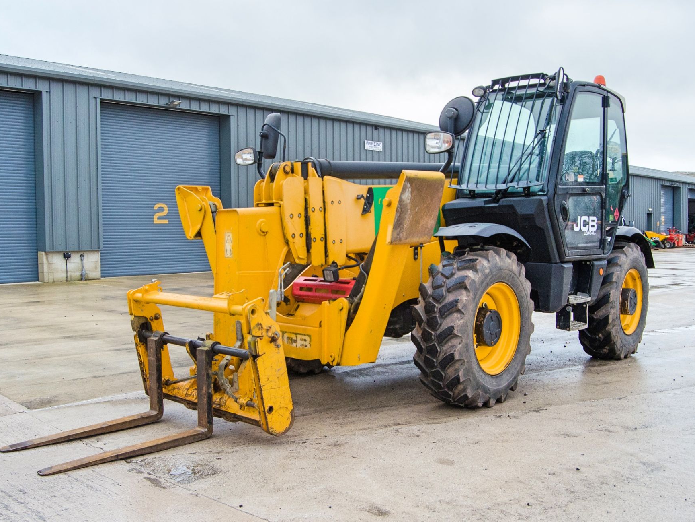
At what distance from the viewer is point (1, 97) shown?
16.0 meters

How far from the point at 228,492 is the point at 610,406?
324 cm

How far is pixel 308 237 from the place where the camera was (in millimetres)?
5612

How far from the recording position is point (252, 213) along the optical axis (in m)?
5.34

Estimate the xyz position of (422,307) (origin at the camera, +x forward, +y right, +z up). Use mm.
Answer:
(5130, 554, -341)

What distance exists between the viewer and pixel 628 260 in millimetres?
7276

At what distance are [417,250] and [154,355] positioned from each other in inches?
93.1

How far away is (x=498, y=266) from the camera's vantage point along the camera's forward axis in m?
5.38

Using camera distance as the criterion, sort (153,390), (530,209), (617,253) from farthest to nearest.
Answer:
1. (617,253)
2. (530,209)
3. (153,390)

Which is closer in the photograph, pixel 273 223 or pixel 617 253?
pixel 273 223

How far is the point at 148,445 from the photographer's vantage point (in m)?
4.37

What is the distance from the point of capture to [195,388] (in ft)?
16.5

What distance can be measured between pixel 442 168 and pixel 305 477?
9.96ft

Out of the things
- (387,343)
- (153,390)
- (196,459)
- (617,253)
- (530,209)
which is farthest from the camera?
(387,343)

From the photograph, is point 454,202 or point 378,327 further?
point 454,202

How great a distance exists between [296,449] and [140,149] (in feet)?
51.2

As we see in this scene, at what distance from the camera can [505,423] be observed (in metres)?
5.03

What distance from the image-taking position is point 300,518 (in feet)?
11.2

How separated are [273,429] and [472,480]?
1279 mm

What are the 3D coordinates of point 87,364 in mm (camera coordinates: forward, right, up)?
(7398, -2799, -1106)

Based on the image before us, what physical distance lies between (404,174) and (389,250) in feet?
1.88

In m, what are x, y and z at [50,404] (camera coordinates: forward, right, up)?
(5.77, -2.50, -1.20)
